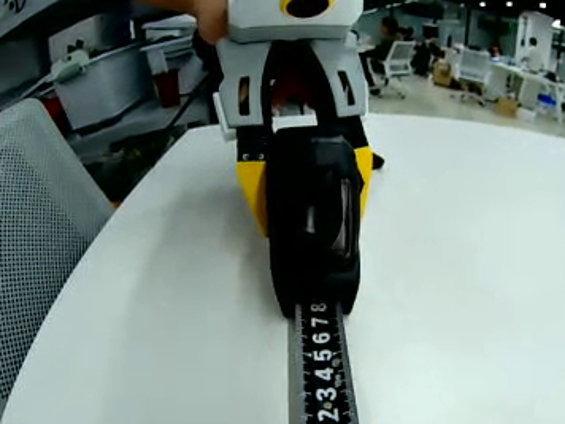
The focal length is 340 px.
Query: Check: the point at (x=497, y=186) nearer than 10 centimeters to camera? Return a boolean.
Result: false
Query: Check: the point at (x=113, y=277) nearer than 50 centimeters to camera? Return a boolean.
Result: true
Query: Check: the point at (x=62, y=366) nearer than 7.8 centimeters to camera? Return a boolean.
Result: false
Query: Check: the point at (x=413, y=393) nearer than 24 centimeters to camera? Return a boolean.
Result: true
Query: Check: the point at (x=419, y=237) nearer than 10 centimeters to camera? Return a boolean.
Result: false
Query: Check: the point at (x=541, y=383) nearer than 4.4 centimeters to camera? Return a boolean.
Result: false
